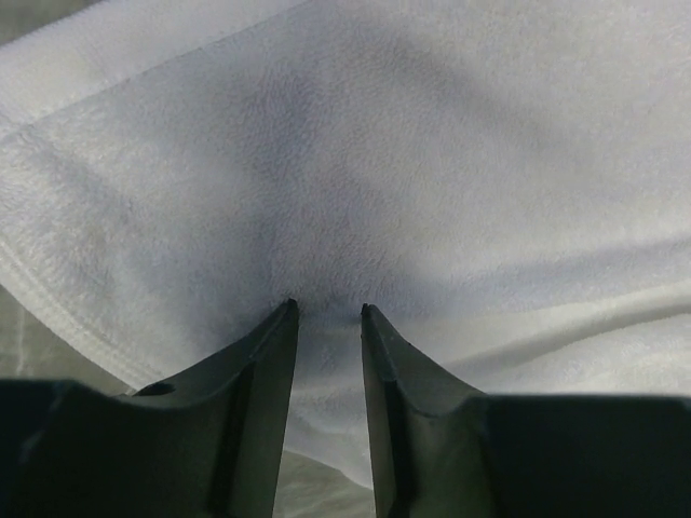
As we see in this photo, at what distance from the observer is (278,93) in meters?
0.128

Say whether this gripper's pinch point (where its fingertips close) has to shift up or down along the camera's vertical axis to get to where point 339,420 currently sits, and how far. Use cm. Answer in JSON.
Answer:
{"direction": "down", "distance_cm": 5.5}

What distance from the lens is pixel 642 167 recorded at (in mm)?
163

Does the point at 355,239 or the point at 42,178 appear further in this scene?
the point at 355,239

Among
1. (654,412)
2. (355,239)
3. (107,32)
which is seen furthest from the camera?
(355,239)

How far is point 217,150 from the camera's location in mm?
131

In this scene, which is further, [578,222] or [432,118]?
[578,222]

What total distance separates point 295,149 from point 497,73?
71mm

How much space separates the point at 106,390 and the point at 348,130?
12.3cm

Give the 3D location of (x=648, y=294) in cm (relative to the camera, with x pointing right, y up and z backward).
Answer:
(13.8, -1.5, -19.0)

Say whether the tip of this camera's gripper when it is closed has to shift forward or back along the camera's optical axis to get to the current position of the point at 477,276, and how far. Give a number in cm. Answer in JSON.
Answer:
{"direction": "forward", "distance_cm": 2.3}

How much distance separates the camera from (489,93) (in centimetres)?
14.2

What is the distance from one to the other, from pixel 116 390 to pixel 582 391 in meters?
0.202

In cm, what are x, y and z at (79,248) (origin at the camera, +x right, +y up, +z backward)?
(-8.0, 0.4, -12.6)

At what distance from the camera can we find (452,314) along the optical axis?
0.588 ft

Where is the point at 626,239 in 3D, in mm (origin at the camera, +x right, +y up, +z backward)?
(120, 10, -178)

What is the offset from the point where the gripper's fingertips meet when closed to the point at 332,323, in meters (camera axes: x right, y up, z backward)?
(0.001, -0.007, -0.023)

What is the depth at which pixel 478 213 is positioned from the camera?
0.533 feet

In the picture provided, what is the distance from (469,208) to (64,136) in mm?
134

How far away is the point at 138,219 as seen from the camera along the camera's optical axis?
5.20 inches

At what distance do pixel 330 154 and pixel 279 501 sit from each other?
0.560 feet

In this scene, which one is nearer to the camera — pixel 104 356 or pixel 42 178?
pixel 42 178

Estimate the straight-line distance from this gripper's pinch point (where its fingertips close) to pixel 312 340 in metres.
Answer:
0.028

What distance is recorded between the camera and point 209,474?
0.203 feet

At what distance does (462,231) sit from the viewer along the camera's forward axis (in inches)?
6.46

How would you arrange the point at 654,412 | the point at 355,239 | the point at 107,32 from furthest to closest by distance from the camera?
the point at 355,239, the point at 107,32, the point at 654,412

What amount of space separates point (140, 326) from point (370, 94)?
4.35 inches
